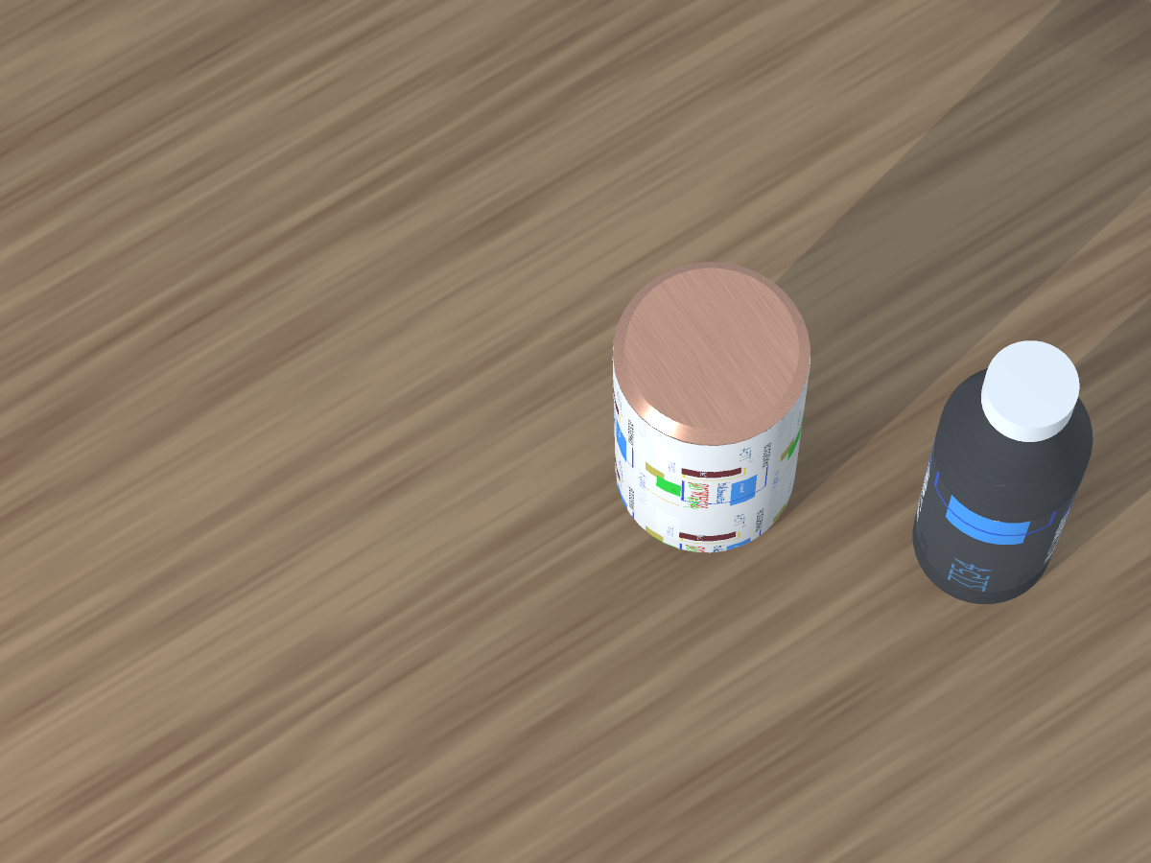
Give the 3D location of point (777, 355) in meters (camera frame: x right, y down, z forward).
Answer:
(0.067, -0.025, 1.023)

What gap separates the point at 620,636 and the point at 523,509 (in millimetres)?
60

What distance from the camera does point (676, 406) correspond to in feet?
3.34

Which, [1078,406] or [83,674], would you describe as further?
[83,674]

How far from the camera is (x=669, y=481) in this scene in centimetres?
106.0

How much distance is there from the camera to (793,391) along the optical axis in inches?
40.17

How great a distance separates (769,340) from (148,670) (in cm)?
26.5

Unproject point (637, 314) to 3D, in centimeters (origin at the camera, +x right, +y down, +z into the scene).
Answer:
(2.1, -3.9, 102.9)

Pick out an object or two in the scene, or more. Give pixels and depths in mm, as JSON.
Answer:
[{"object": "can", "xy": [709, 405], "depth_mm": 1017}]

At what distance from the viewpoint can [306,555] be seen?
113.0 centimetres

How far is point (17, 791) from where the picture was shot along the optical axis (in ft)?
3.61

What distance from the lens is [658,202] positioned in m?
1.18

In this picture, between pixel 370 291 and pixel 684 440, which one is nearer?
pixel 684 440

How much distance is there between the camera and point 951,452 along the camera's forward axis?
1.02 m

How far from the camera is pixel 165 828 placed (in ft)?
3.59

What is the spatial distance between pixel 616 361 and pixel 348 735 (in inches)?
7.14

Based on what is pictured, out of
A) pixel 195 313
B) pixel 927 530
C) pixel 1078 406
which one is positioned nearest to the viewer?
pixel 1078 406

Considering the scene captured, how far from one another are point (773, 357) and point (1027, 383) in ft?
0.29
